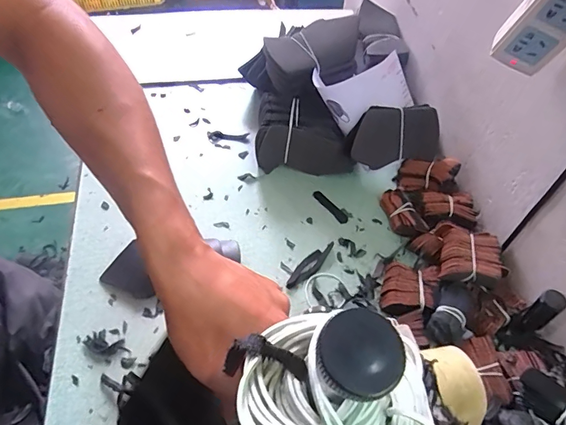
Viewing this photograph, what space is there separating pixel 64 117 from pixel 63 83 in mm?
25

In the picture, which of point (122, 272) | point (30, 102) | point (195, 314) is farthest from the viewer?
point (30, 102)

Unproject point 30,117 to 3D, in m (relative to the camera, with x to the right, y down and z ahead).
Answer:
(-1.014, -0.383, 1.619)

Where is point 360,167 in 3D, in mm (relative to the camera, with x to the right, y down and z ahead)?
(115, -68, 600)

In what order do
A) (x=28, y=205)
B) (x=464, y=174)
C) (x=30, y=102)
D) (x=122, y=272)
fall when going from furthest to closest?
(x=30, y=102), (x=28, y=205), (x=464, y=174), (x=122, y=272)

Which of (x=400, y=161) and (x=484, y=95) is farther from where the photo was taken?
(x=400, y=161)

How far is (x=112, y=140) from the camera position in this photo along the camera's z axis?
279 mm

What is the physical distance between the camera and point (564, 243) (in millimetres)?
424

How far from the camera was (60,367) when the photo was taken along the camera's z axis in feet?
1.409

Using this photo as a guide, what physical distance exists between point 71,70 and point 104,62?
0.077 ft

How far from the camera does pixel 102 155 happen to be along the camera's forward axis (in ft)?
0.946

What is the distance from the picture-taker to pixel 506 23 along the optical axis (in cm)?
37.9

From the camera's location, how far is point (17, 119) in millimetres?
1604

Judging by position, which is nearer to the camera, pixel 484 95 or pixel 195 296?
pixel 195 296

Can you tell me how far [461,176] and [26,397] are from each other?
606 millimetres

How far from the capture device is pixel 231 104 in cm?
71.5

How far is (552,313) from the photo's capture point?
435 millimetres

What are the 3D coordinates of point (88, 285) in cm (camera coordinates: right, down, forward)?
(-23.5, 8.8, 48.6)

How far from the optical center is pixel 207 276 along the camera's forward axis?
26.0 centimetres

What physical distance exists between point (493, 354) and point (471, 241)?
0.132 metres

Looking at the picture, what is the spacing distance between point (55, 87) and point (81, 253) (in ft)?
0.915

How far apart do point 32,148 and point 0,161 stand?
117 millimetres

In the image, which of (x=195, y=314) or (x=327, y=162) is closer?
(x=195, y=314)
